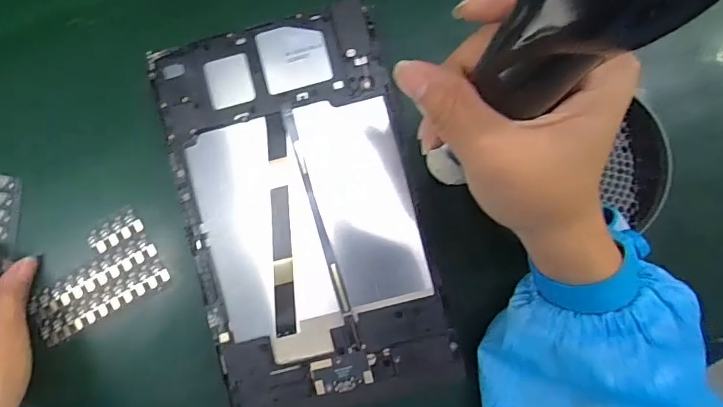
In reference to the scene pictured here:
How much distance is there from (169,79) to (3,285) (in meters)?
0.175

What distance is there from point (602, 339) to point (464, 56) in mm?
158

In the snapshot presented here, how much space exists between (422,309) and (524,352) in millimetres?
62

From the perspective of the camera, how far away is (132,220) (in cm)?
31.0

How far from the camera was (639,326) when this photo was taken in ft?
0.801

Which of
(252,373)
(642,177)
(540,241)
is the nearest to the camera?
(540,241)

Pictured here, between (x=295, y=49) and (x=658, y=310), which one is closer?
(x=658, y=310)

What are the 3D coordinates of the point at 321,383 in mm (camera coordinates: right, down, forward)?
(-27, 114, 292)

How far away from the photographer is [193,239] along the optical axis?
291 mm

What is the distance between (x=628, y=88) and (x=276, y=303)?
214 mm

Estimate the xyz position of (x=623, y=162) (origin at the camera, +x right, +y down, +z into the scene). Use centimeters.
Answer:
(17.5, -2.7, 33.7)

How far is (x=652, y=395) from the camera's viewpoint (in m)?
0.247

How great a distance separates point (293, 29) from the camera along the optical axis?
0.988ft

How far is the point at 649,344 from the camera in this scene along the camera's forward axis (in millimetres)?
244

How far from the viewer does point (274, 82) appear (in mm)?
298

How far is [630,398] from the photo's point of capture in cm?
25.1

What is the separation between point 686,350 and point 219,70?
305 millimetres

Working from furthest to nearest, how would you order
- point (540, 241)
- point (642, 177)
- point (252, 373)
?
point (642, 177) → point (252, 373) → point (540, 241)

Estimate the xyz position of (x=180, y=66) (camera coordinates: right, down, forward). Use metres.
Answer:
(-0.119, -0.090, 0.292)

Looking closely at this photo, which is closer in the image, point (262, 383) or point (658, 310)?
point (658, 310)

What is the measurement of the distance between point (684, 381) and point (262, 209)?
24.5cm

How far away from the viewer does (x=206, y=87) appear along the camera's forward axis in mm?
294

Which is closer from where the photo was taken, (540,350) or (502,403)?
(540,350)
